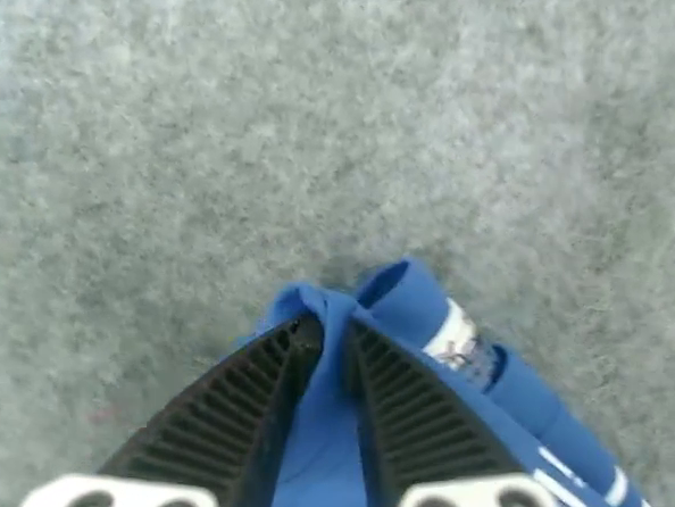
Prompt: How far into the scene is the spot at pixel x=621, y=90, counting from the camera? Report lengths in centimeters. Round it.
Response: 13cm

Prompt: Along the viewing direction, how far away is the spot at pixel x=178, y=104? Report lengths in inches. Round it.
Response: 5in

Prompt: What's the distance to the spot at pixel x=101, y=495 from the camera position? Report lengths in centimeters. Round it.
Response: 7cm

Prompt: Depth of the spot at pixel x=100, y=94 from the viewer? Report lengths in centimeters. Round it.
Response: 13cm

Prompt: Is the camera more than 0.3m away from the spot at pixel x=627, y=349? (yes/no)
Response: no

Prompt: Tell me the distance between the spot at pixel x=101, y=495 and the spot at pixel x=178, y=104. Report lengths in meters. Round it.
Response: 0.10m

